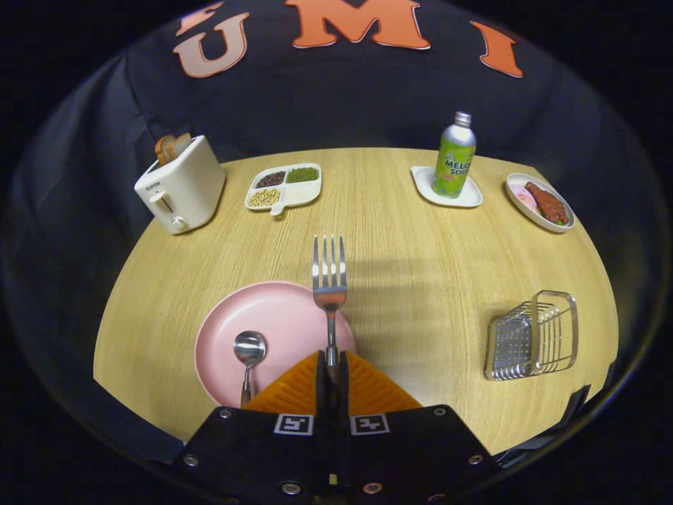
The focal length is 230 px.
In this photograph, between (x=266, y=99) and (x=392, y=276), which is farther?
(x=266, y=99)

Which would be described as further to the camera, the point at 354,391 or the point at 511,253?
the point at 511,253

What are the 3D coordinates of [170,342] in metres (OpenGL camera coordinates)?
(-0.266, -0.162, -0.269)

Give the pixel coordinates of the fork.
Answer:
(329,280)

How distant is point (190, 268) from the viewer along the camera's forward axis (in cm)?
36.5

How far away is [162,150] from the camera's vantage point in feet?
1.074

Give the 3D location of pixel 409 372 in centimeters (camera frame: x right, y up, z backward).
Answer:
(8.9, -16.4, -23.2)

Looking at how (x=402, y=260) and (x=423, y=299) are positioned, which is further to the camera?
(x=402, y=260)

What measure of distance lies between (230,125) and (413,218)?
0.743m

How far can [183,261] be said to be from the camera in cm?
37.9

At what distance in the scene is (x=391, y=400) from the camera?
7.9cm

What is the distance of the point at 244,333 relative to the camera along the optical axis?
261 mm

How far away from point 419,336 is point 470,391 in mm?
117

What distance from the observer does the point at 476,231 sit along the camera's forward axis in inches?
14.21

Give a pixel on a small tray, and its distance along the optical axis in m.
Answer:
(425, 189), 0.445 m

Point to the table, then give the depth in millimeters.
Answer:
[425, 280], 312 millimeters

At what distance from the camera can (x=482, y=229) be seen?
1.182ft

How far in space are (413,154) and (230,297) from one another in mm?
599

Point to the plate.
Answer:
(278, 330)

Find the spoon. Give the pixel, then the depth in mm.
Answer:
[248, 354], 244 mm

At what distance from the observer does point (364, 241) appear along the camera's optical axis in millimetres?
373

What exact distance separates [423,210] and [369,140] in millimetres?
427
